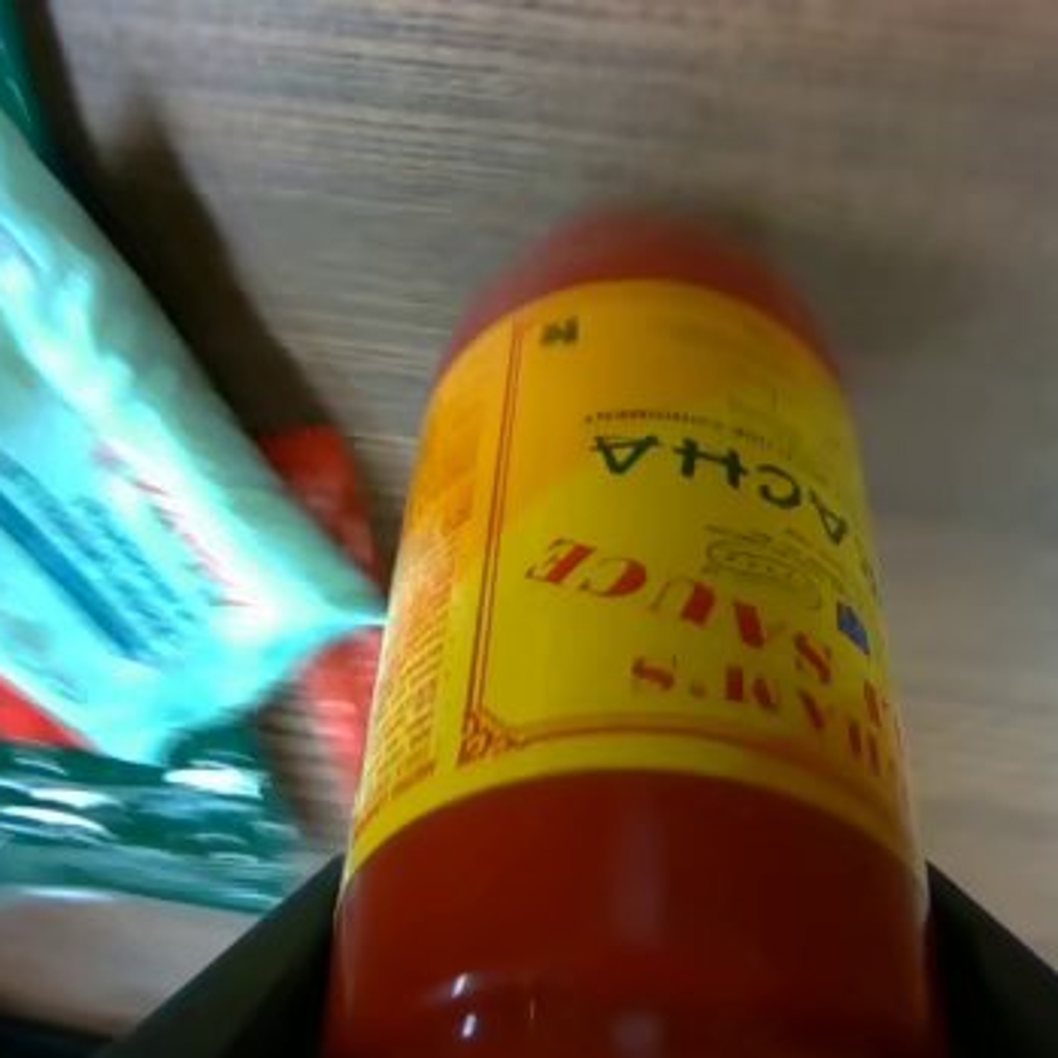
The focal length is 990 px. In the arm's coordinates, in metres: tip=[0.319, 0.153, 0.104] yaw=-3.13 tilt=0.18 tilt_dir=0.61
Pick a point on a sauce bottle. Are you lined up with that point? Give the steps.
Sauce bottle: at (632, 547)
Spot straight below the gripper: (726, 422)
Gap right in the picture ≈ -0.001 m
Gap up in the picture ≈ 0.036 m (measured parallel to the ground, though from here the point appears below the landing spot)
Picture right, in the arm's axes = (cos(yaw), sin(yaw)) = (cos(-3.13), sin(-3.13)) = (-1.000, -0.012)
Picture up, in the arm's axes = (-sin(yaw), cos(yaw)) = (0.012, -1.000)
Move = gap right * picture right + gap up * picture up = -0.001 * (-1.000, -0.012) + 0.036 * (0.012, -1.000) = (0.001, -0.036) m
Goal = tip + move = (0.319, 0.153) + (0.001, -0.036) = (0.320, 0.117) m
Length of the move = sqrt(0.001^2 + (-0.036)^2) = 0.036 m
Lined up (within 0.02 m)? 0.036 >= 0.02, so no
